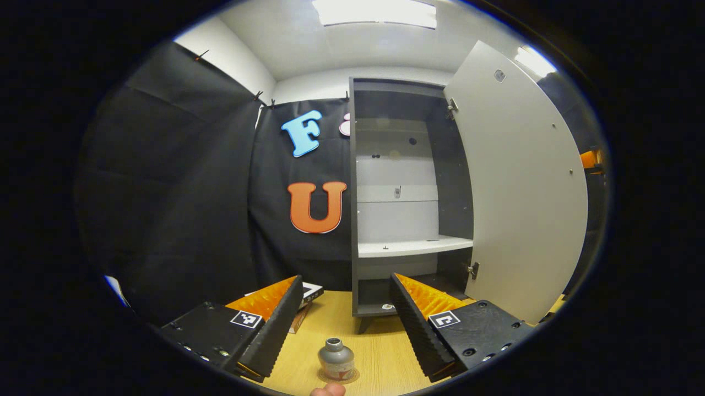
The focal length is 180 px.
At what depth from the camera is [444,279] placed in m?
0.52

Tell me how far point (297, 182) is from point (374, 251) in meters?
0.63

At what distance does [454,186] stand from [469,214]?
0.13 m

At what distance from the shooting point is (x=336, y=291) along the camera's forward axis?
77.6cm

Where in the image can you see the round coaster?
(353, 378)

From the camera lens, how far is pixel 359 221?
0.65 metres

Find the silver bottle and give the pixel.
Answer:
(337, 359)

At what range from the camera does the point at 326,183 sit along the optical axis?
860 millimetres

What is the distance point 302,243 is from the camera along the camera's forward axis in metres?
0.81

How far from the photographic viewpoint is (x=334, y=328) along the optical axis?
17.23 inches

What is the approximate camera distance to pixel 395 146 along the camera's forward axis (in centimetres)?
68.0

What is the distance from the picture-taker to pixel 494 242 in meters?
0.31

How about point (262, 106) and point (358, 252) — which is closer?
point (358, 252)

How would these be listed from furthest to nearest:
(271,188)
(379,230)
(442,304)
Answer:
(271,188) > (379,230) > (442,304)

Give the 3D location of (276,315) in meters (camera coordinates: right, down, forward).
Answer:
(-0.045, 0.080, 0.078)

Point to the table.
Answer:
(379,352)

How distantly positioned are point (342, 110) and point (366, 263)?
0.99 metres

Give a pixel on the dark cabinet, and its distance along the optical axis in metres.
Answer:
(408, 198), 0.650 metres

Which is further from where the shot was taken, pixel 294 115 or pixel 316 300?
pixel 294 115

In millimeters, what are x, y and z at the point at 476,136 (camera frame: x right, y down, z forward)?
(343, -196, 363)

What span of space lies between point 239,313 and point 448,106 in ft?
2.31
